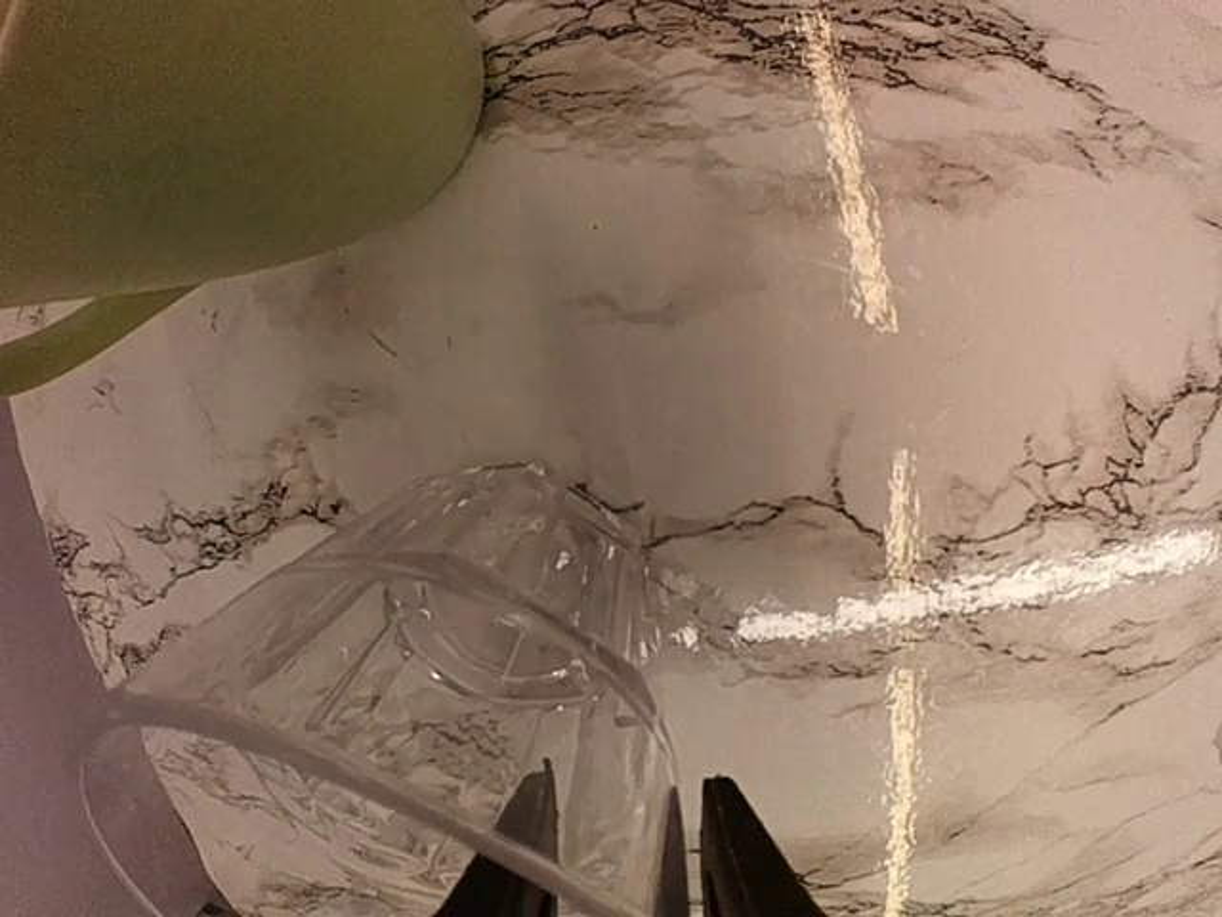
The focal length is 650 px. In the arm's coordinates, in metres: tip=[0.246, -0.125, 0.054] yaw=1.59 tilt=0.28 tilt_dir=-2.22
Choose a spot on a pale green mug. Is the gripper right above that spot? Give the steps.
Pale green mug: pixel (210, 134)
Going straight down, the gripper lands at: (677, 655)
Offset right in the image ~ -0.039 m
Offset up in the image ~ 0.098 m
Image right, in the arm's axes = (cos(yaw), sin(yaw)) = (cos(1.59), sin(1.59)) = (-0.019, 1.000)
Image up, in the arm's axes = (-sin(yaw), cos(yaw)) = (-1.000, -0.019)
Move = offset right * image right + offset up * image up = -0.039 * (-0.019, 1.000) + 0.098 * (-1.000, -0.019) = (-0.097, -0.041) m
New position = tip + move = (0.246, -0.125) + (-0.097, -0.041) = (0.149, -0.166) m
Length of the move = sqrt((-0.097)**2 + (-0.041)**2) = 0.105 m
Lined up (within 0.02 m)? 0.105 >= 0.02, so no
